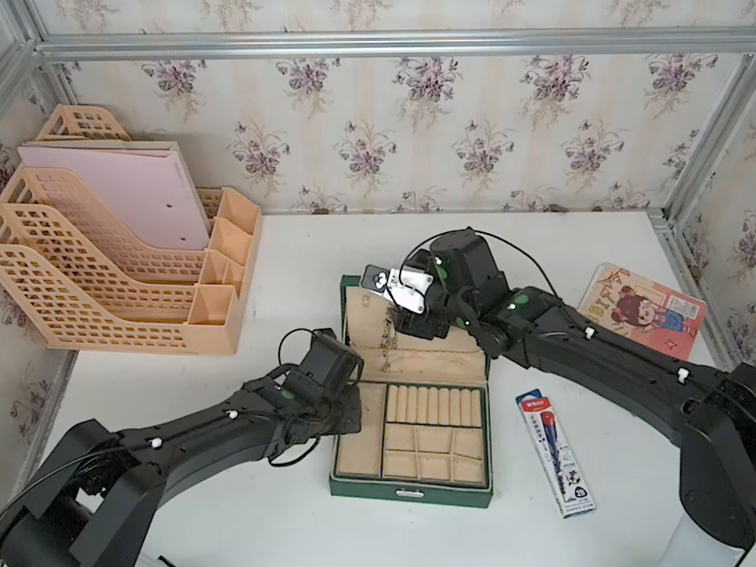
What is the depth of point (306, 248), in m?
1.187
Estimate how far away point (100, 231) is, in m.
1.018
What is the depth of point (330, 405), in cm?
76.2
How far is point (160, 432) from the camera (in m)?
0.514
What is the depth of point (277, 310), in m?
1.080
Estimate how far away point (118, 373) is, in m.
0.995
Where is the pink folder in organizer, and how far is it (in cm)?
(155, 203), 97.0 cm
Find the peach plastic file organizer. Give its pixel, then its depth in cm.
(56, 252), 95.9 cm
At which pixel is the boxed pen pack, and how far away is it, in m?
(573, 496), 0.848 m
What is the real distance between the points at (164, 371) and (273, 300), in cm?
22.7
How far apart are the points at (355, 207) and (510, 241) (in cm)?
59.5
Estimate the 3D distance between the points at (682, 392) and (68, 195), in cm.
91.1
